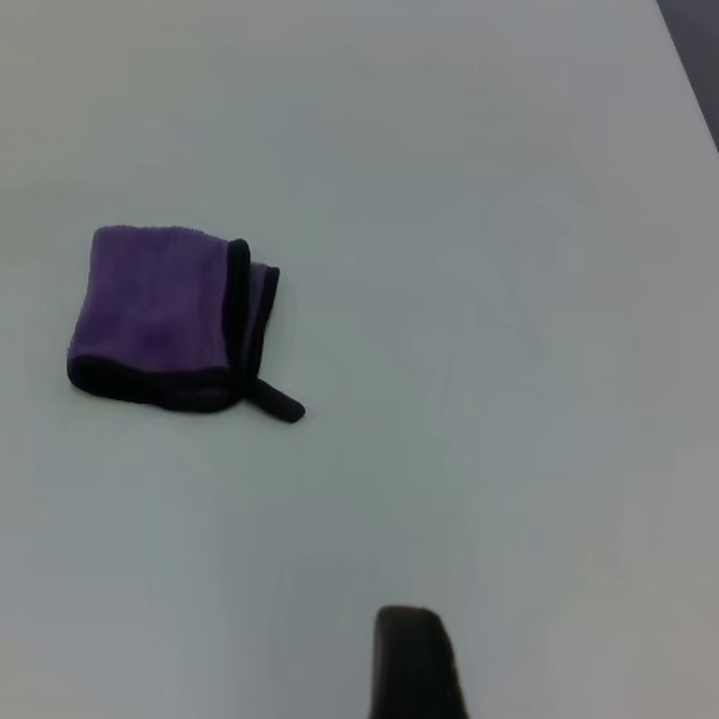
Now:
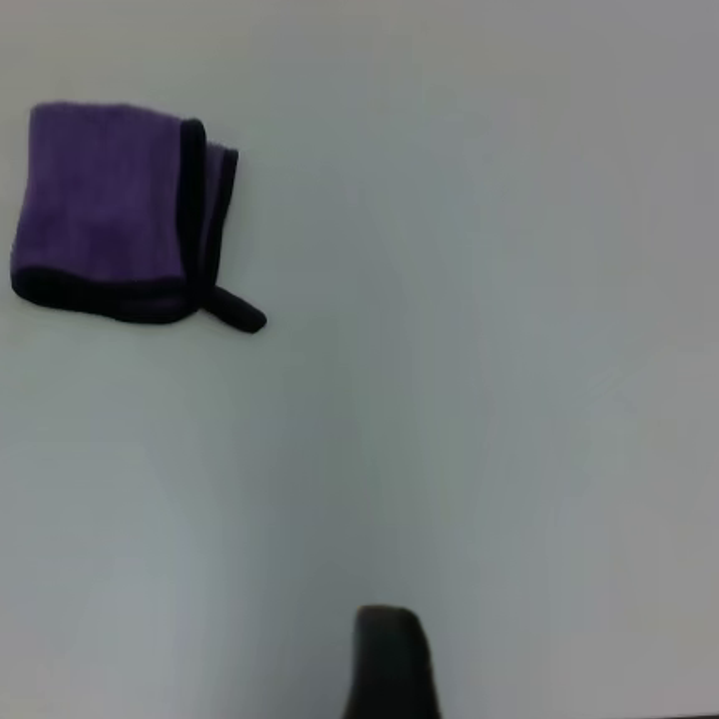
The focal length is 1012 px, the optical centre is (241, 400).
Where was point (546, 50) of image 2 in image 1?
[556, 201]
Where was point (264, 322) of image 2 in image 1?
[303, 413]
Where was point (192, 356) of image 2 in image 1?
[233, 443]
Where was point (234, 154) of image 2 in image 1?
[275, 271]
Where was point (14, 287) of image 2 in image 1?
[69, 376]
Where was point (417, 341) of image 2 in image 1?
[450, 434]
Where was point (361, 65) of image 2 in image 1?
[389, 210]
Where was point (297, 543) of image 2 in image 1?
[336, 616]
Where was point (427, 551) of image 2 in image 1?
[468, 628]
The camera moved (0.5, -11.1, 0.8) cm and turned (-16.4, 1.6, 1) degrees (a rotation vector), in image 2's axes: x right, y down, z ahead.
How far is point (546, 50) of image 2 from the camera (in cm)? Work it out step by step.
In image 1: (556, 201)
Lens distortion: small
Corrected for the turn = (556, 201) rotated by (16.4, -1.6, -1) degrees = (550, -130)
Parallax in y = -130 - 50 = -180 px
Pixels from centre = -130 - 400 = -530 px
Depth = (focal length * move down - pixels from centre * move ahead) / parallax = (1012 * (-11.1) - (-530) * 0.8) / (-180) = (-11233.2 - (-424)) / (-180) = -10809.2 / (-180) = 60.1 cm
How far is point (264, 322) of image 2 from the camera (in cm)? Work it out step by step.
In image 1: (303, 413)
Lens distortion: small
Corrected for the turn = (303, 413) rotated by (16.4, -1.6, -1) degrees = (274, 116)
Parallax in y = 116 - 322 = -206 px
Pixels from centre = 116 - 400 = -284 px
Depth = (focal length * move down - pixels from centre * move ahead) / parallax = (1012 * (-11.1) - (-284) * 0.8) / (-206) = (-11233.2 - (-227.2)) / (-206) = -11006 / (-206) = 53.4 cm
